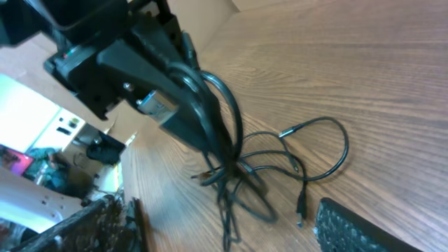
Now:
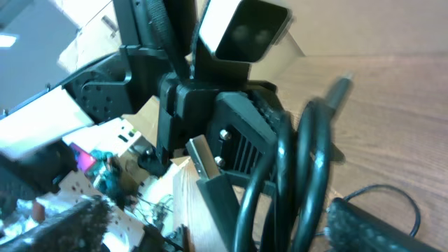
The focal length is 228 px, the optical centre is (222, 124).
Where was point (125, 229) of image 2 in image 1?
[57, 208]
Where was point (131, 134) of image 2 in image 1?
[73, 125]
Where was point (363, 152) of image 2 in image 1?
[296, 88]
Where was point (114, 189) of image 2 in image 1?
[63, 186]
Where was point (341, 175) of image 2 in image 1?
[277, 112]
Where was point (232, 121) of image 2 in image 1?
moved
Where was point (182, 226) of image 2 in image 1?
[133, 199]
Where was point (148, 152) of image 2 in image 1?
[96, 141]
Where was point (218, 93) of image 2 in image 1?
moved
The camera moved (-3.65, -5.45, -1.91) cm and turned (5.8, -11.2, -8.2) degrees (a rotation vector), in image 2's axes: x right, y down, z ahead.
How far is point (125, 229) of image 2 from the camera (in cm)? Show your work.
Same point in image 1: (57, 208)
Lens distortion: small
Without the rotation = (57, 208) rotated by (-5.8, 11.2, 8.2) degrees = (102, 204)
Disparity in y = 204 - 229 = -25 px
Pixels from centre = 204 - 124 = 80 px
Depth = (focal length · move down - pixels from centre · move ahead) / disparity = (228 · (-5.45) - 80 · (-1.91)) / (-25) = (-1242.6 - (-152.8)) / (-25) = -1089.8 / (-25) = 43.6 cm
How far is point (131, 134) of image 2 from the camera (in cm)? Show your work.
Same point in image 1: (73, 125)
Lens distortion: small
Without the rotation = (73, 125) rotated by (-5.8, 11.2, 8.2) degrees = (129, 131)
Disparity in y = 131 - 134 = -3 px, too small to triangulate
Depth ≈ 352.2 cm
